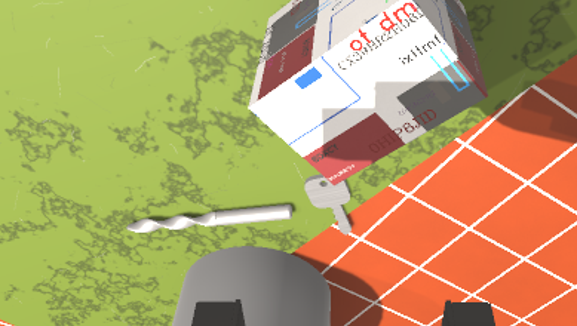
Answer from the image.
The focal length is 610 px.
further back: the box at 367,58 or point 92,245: Point 92,245
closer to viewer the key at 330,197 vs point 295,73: Point 295,73
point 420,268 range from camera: 35 centimetres
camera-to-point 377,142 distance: 21 centimetres
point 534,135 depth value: 28 centimetres
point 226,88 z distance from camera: 28 centimetres
